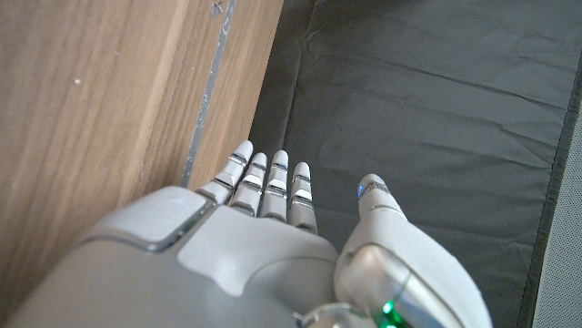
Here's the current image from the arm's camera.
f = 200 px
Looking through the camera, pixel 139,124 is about 139 millimetres away.
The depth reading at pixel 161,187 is 183 millimetres.
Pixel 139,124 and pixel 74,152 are 43 millimetres apart.
